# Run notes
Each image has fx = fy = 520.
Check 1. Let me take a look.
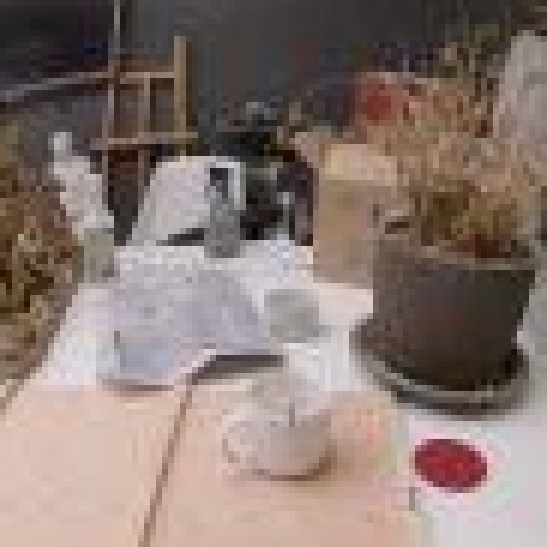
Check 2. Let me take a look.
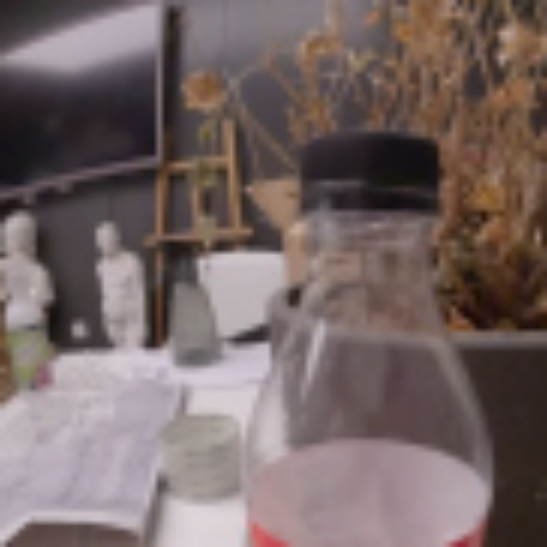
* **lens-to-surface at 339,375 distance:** 8.4 cm
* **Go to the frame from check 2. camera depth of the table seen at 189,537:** 39.2 cm
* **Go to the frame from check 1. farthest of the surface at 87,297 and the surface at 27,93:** the surface at 27,93
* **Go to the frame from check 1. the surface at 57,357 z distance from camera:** 79.2 cm
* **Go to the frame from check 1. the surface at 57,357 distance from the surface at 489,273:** 64.9 cm
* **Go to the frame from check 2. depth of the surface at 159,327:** 254.4 cm
